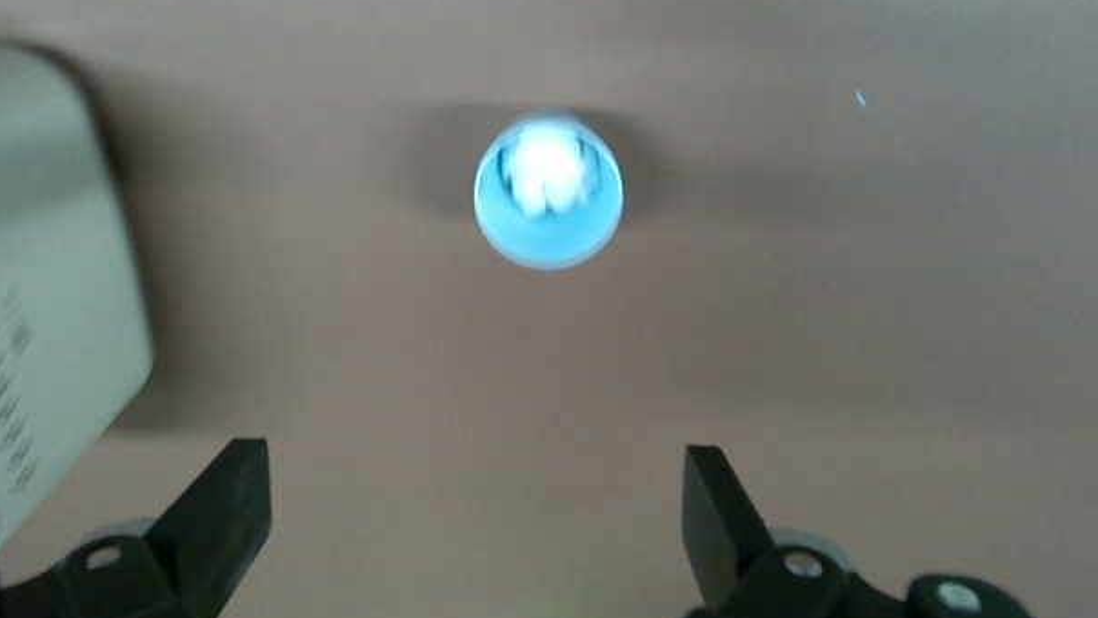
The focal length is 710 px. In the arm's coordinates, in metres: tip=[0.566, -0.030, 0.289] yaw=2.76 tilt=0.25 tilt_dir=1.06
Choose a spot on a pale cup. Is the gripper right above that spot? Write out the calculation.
Pale cup: pixel (551, 191)
Going straight down, the gripper lands at: (516, 176)
Offset right in the image: about 0.020 m
Offset up in the image: about -0.009 m
Image right, in the arm's axes = (cos(yaw), sin(yaw)) = (cos(2.76), sin(2.76)) = (-0.928, 0.372)
Image up, in the arm's axes = (-sin(yaw), cos(yaw)) = (-0.372, -0.928)
Move = offset right * image right + offset up * image up = 0.020 * (-0.928, 0.372) + (-0.009) * (-0.372, -0.928) = (-0.015, 0.016) m
New position = tip + move = (0.566, -0.030) + (-0.015, 0.016) = (0.551, -0.014) m
Distance to move = sqrt((-0.015)^2 + 0.016^2) = 0.022 m
Lined up (within 0.02 m)? 0.022 >= 0.02, so no
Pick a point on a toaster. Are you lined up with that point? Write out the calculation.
Toaster: pixel (26, 300)
Going straight down, the gripper lands at: (516, 176)
Offset right in the image: about -0.254 m
Offset up in the image: about -0.043 m
Image right, in the arm's axes = (cos(yaw), sin(yaw)) = (cos(2.76), sin(2.76)) = (-0.928, 0.372)
Image up, in the arm's axes = (-sin(yaw), cos(yaw)) = (-0.372, -0.928)
Move = offset right * image right + offset up * image up = -0.254 * (-0.928, 0.372) + (-0.043) * (-0.372, -0.928) = (0.252, -0.055) m
New position = tip + move = (0.566, -0.030) + (0.252, -0.055) = (0.818, -0.085) m
Distance to move = sqrt(0.252^2 + (-0.055)^2) = 0.258 m
Lined up (within 0.02 m)? 0.258 >= 0.02, so no
